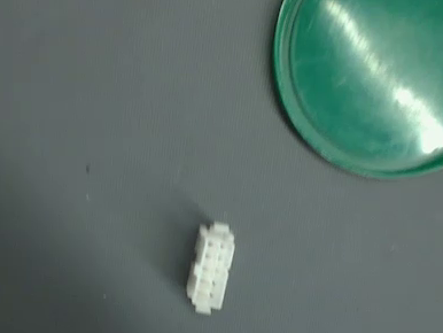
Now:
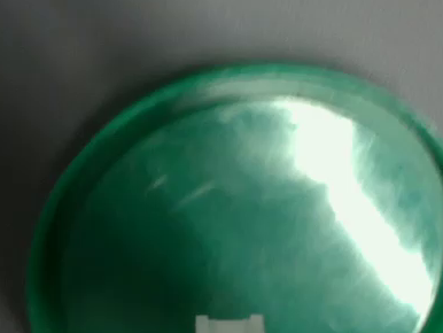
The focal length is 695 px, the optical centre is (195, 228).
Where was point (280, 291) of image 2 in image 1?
[420, 50]
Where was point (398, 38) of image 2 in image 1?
out of view
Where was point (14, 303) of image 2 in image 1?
[267, 74]
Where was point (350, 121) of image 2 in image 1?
out of view
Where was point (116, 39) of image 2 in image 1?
out of view
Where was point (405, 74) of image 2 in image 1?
out of view
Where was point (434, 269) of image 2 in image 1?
out of view
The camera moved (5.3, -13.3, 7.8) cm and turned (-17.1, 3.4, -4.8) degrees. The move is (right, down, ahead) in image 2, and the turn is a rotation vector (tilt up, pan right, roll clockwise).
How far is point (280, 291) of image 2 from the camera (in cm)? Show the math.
Same point in image 1: (420, 50)
Lens distortion: small
Without the rotation = (420, 50) rotated by (17.1, -3.4, 4.8) degrees = (426, -169)
Disparity in y = -169 - 291 = -460 px
Pixels from centre = -169 - 228 = -397 px
Depth = (focal length * move down - pixels from centre * move ahead) / disparity = (695 * (-13.3) - (-397) * 7.8) / (-460) = (-9243.5 - (-3096.6)) / (-460) = -6146.9 / (-460) = 13.4 cm
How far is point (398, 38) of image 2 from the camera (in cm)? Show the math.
Same point in image 1: out of view, so can't triangulate
Depth ≈ 11.8 cm
